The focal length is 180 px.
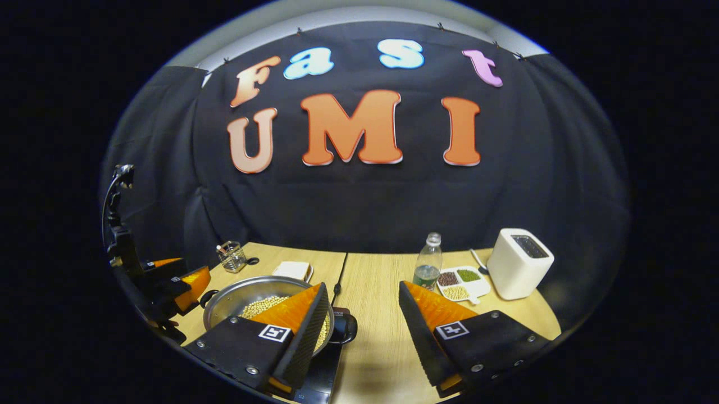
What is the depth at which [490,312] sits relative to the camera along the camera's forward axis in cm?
6.3

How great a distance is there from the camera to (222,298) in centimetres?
21.8

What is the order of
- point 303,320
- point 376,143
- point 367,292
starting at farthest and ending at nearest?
point 376,143, point 367,292, point 303,320

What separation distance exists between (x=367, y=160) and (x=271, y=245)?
554 mm

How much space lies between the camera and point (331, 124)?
560 mm

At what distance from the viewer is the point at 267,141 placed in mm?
581

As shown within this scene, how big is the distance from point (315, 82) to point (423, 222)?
733 millimetres

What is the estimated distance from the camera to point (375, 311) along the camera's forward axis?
371 mm

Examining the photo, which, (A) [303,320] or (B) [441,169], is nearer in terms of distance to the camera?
(A) [303,320]

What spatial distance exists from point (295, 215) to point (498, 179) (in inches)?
33.66

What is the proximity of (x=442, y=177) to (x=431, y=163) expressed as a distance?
0.073 meters

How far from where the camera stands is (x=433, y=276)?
342mm

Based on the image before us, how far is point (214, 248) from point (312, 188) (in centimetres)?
73.2

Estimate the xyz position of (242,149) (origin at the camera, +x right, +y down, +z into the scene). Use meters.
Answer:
(-0.483, -0.264, 0.589)

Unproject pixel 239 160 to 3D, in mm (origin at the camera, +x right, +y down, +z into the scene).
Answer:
(-505, -218, 608)

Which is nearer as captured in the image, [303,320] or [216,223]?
[303,320]

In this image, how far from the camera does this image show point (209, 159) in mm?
606

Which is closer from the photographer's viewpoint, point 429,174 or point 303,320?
point 303,320

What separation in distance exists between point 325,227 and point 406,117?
562 mm

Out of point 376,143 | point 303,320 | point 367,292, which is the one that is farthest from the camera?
point 376,143

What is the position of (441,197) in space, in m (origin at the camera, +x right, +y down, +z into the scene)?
(0.308, -0.036, 0.629)

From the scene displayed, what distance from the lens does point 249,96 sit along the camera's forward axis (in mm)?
499

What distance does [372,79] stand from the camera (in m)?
0.484
